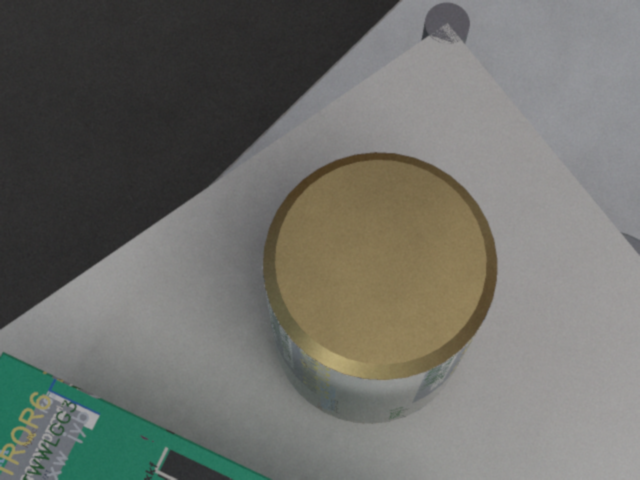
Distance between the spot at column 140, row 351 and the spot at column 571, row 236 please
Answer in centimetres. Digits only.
17.7
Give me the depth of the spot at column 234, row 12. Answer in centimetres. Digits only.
179.1
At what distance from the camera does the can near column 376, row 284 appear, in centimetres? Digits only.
40.6
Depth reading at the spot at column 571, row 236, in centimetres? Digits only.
52.4
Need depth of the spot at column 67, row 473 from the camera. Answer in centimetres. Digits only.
41.0
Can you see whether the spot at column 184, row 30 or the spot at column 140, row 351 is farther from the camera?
spot at column 184, row 30
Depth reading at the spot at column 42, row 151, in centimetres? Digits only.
173.7
